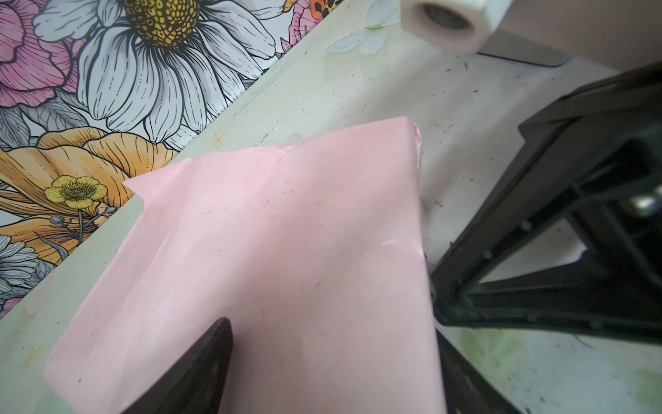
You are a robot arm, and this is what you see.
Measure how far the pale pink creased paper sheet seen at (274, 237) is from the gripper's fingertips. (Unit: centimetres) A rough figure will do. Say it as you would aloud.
Four centimetres.
